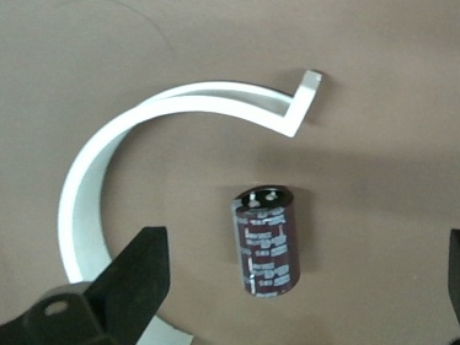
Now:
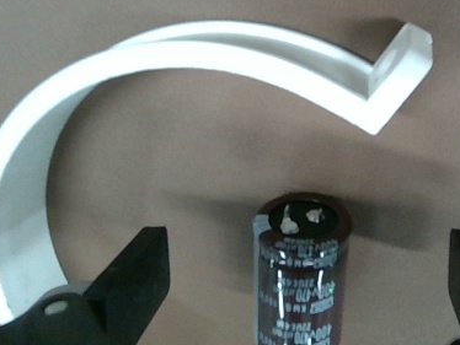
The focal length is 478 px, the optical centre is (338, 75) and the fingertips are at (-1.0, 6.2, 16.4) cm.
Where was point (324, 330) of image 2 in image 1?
[283, 268]
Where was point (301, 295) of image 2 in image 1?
[264, 244]
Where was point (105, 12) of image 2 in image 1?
[129, 87]
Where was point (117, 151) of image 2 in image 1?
[143, 173]
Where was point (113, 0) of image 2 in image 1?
[134, 79]
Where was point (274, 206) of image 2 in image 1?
[246, 194]
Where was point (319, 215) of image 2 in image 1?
[273, 196]
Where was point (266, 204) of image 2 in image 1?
[241, 194]
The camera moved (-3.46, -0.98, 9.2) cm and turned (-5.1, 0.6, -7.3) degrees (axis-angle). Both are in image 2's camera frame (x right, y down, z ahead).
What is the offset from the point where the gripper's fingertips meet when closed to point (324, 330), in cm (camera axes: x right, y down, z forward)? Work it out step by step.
Match in image 1: (283, 268)
Lens distortion: small
Without the rotation = (283, 268) rotated by (5.1, -0.6, 7.3) degrees = (259, 212)
Disparity in y = 212 - 330 = -118 px
Pixels from centre = 212 - 75 = 137 px
Depth = (focal length * move down - pixels from centre * move ahead) / disparity = (478 * (-0.98) - 137 * 9.2) / (-118) = (-468.44 - 1260.4) / (-118) = -1728.84 / (-118) = 14.7 cm
Right of the camera = (x - centre x) * depth / focal length = (324 - 338) * 14.7 / 478 = -0.4 cm
Down from the camera = (y - centre y) * depth / focal length = (330 - 75) * 14.7 / 478 = 7.8 cm
From the fingertips = (right, down, depth) - fingertips = (-0.4, 7.8, 14.7) - (-1.0, 6.2, 16.4) = (0.6, 1.6, -1.7) cm
Between the fingers? maybe
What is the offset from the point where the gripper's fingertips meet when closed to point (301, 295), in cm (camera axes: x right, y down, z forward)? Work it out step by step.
Match in image 1: (264, 244)
Lens distortion: small
Without the rotation = (264, 244) rotated by (5.1, -0.6, 7.3) degrees = (243, 187)
Disparity in y = 187 - 295 = -108 px
Pixels from centre = 187 - 75 = 112 px
Depth = (focal length * move down - pixels from centre * move ahead) / disparity = (478 * (-0.98) - 112 * 9.2) / (-108) = (-468.44 - 1030.4) / (-108) = -1498.84 / (-108) = 13.9 cm
Right of the camera = (x - centre x) * depth / focal length = (301 - 338) * 13.9 / 478 = -1.1 cm
Down from the camera = (y - centre y) * depth / focal length = (295 - 75) * 13.9 / 478 = 6.4 cm
From the fingertips = (right, down, depth) - fingertips = (-1.1, 6.4, 13.9) - (-1.0, 6.2, 16.4) = (-0.1, 0.2, -2.5) cm
Between the fingers? maybe
